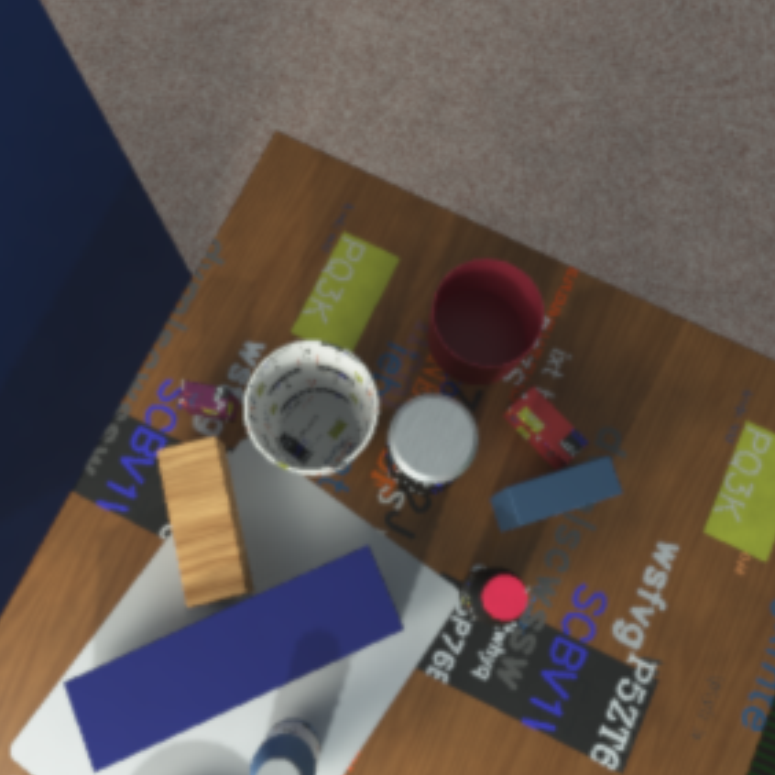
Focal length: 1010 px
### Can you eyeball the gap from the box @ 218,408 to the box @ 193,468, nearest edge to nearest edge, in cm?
2.0 centimeters

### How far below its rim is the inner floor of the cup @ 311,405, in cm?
13.7 centimeters

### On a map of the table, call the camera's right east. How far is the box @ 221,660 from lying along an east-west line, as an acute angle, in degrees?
24 degrees

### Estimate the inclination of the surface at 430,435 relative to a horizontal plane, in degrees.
0 degrees

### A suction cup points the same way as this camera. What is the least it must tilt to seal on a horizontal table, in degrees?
11 degrees

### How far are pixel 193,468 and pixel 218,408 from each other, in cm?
5.1 centimeters

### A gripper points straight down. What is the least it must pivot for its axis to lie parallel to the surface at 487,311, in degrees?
89 degrees

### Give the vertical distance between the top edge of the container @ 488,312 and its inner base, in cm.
8.2 centimeters

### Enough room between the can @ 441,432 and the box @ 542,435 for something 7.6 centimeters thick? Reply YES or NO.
NO

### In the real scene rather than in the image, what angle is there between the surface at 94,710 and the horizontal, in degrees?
0 degrees

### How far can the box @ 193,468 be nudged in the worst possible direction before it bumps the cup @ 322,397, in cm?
4.0 centimeters

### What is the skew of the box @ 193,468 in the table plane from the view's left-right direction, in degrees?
76 degrees

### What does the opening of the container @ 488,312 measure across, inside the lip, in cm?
8.8 centimeters

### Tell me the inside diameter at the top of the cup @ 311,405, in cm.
9.2 centimeters

